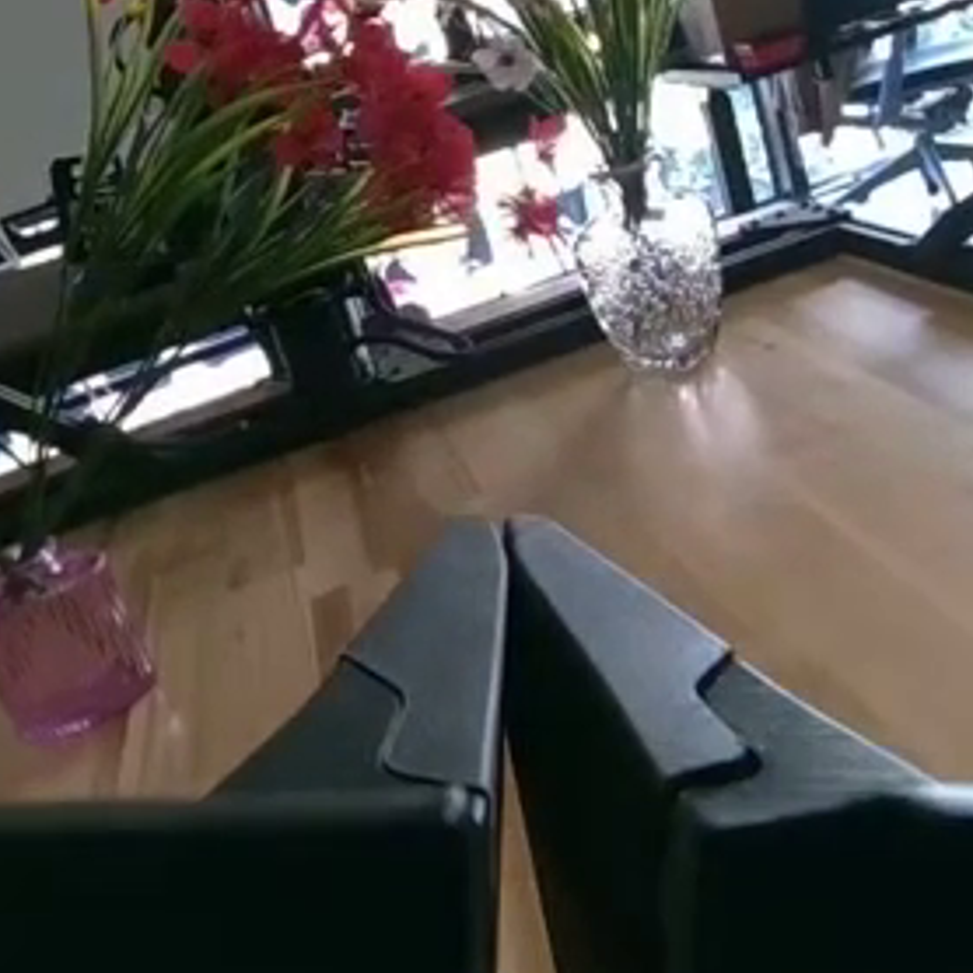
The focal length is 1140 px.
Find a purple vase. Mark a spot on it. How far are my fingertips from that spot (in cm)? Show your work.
Where the fingertips would meet: at (520, 561), depth ≈ 10.9 cm
Purple vase: at (57, 638), depth ≈ 50.9 cm
Forward = object depth - fingertip depth = 50.9 - 10.9 = 40.0 cm
Right of the fingertips ≈ -16.9 cm
Down from the fingertips ≈ 10.3 cm
Straight-line distance = √(forward² + right² + down²) = √(40.0² + (-16.9)² + 10.3²) = 44.6 cm
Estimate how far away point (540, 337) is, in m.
0.785
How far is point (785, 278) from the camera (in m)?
0.791
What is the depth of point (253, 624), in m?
0.552
